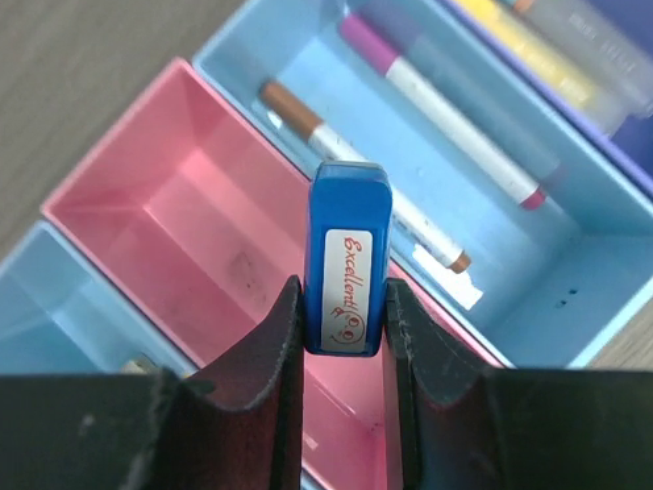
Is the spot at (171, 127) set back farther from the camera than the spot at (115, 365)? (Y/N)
N.
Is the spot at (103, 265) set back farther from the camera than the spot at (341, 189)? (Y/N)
Y.
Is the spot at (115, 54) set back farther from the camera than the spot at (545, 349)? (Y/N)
Y.
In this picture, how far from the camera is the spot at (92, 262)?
202 mm.
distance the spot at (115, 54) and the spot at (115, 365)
153 mm.
